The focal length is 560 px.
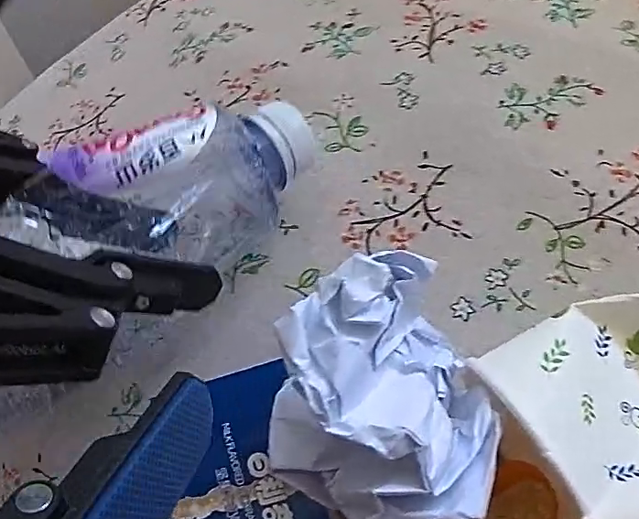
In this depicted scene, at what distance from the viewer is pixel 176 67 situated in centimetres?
31.9

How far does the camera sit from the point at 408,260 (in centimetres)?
15.7

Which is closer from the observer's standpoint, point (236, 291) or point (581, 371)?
point (581, 371)

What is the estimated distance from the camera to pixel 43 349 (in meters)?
0.125

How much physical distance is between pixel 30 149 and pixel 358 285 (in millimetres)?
144

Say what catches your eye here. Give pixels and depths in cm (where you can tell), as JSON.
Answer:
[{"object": "flattened paper cup", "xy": [595, 423], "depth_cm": 14.8}, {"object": "crushed clear water bottle", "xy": [210, 176]}, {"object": "table", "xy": [632, 130], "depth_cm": 22.9}]

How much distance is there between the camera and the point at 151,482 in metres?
0.090

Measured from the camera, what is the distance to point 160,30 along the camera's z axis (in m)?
0.343

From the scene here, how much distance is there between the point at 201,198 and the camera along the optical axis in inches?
7.57

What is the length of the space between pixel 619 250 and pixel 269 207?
0.140 m

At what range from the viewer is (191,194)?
19.0 centimetres

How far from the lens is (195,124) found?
19.0 cm

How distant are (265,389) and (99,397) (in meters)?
0.083

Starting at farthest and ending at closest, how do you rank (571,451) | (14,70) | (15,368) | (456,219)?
(14,70) > (456,219) > (571,451) > (15,368)

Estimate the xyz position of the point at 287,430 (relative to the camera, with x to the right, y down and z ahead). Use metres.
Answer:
(-0.011, 0.051, 0.165)

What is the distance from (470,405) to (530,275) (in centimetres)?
8.1

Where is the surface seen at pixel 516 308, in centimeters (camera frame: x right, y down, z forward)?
(7.5, 2.0, 20.7)

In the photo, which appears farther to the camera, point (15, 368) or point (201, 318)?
point (201, 318)
